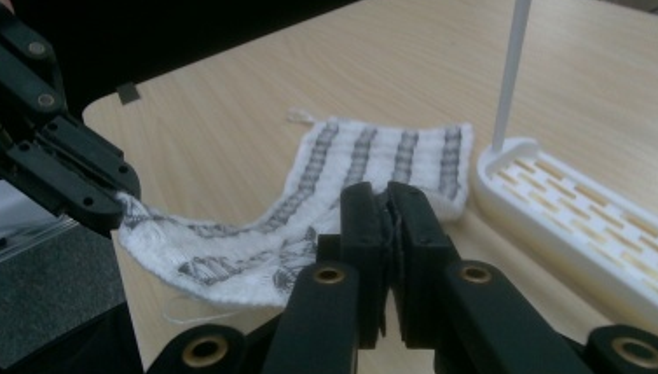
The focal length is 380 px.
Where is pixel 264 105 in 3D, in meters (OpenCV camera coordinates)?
(-0.064, -0.081, 0.379)

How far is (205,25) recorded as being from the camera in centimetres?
73.0

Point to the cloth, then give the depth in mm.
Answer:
[367, 158], 308 mm

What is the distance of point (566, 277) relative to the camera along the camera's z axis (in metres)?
0.22

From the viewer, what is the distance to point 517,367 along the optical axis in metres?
0.05

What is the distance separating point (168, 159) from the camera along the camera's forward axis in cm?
34.1

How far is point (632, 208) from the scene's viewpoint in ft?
0.74

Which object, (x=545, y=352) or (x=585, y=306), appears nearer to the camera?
(x=545, y=352)

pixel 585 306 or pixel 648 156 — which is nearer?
pixel 585 306

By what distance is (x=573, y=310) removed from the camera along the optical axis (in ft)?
0.67

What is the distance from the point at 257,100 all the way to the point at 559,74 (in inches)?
11.74

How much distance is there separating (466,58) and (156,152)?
324mm

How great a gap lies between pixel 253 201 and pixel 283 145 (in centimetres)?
6.5

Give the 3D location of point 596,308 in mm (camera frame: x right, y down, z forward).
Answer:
(148, 67, 203)

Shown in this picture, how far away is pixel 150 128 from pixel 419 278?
14.45 inches

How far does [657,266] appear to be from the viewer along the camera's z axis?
20.1cm

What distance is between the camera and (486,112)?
0.33 meters

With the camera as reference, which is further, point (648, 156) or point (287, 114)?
point (287, 114)
